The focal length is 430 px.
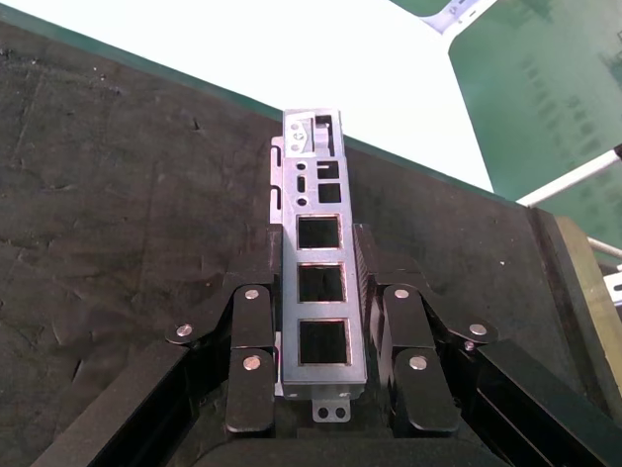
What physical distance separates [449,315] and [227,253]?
0.09 m

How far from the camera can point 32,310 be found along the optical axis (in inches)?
4.84

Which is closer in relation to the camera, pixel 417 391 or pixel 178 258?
pixel 417 391

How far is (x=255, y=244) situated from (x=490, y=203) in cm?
18.5

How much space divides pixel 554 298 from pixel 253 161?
218 mm

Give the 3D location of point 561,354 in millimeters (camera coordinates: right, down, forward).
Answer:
(149, 73, 262)

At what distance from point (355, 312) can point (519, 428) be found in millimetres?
64

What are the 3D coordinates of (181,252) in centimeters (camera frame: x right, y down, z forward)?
(-4.8, 0.7, 15.8)

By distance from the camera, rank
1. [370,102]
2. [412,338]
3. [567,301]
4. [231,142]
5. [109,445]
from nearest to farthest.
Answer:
[109,445] < [412,338] < [231,142] < [567,301] < [370,102]

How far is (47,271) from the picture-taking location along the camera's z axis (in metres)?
0.13

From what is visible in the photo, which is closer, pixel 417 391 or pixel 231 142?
pixel 417 391

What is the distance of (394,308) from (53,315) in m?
0.10

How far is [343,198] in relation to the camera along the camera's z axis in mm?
173

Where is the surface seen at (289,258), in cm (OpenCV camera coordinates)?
(-0.8, 0.9, 15.7)

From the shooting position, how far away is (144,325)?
13.9 cm

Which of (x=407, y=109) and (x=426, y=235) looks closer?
(x=426, y=235)

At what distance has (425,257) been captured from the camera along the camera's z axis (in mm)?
236

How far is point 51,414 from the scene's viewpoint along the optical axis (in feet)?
0.37

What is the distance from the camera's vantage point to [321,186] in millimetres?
177

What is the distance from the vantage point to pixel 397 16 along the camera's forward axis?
62.2cm

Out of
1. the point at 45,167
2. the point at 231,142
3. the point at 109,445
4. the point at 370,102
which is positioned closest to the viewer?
the point at 109,445

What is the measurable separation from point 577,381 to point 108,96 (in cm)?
28.8

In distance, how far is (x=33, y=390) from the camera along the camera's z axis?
114 mm
